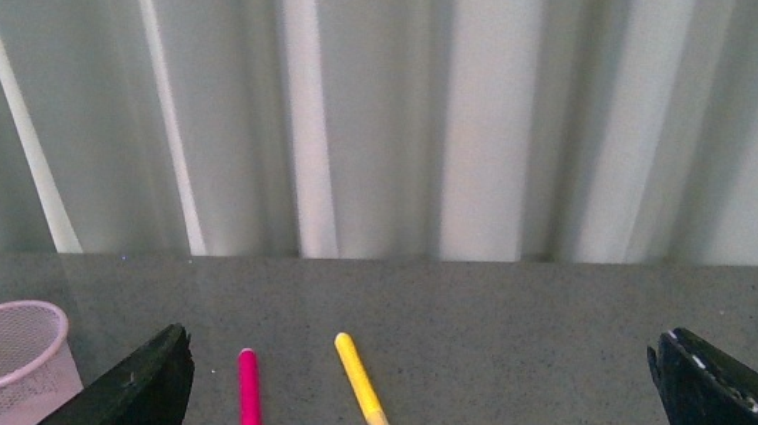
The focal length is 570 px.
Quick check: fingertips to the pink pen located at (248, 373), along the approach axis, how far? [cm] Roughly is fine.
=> 27 cm
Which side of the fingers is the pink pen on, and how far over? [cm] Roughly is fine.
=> Left 11 cm
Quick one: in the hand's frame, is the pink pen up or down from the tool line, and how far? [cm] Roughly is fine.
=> Down 29 cm
